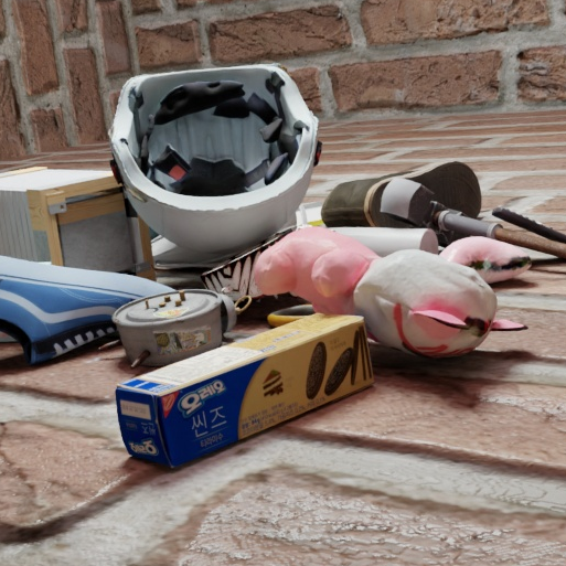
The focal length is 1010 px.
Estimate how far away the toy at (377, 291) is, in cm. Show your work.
Edge pixels: (260, 255), (522, 330)
Real span parallel to the image plane ≈ 23.2 cm
Span in the image = √((522 - 260)² + (330 - 255)²) = 273 px
Distance from the camera = focal length · real span / span in the image = 1010 · 23.2 / 273 = 85.8 cm
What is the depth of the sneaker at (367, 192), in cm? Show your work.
Edge pixels: (321, 210), (480, 187)
Real span parallel to the image plane ≈ 22.2 cm
Span in the image = √((480 - 321)² + (210 - 187)²) = 161 px
Distance from the camera = focal length · real span / span in the image = 1010 · 22.2 / 161 = 139.3 cm
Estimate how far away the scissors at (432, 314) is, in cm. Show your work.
Edge pixels: (268, 317), (516, 323)
Real span parallel to the image plane ≈ 24.1 cm
Span in the image = √((516 - 268)² + (323 - 317)²) = 248 px
Distance from the camera = focal length · real span / span in the image = 1010 · 24.1 / 248 = 98.1 cm
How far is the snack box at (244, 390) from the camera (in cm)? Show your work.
Edge pixels: (120, 434), (369, 346)
Real span parallel to the image plane ≈ 19.7 cm
Span in the image = √((369 - 120)² + (434 - 346)²) = 264 px
Distance from the camera = focal length · real span / span in the image = 1010 · 19.7 / 264 = 75.4 cm
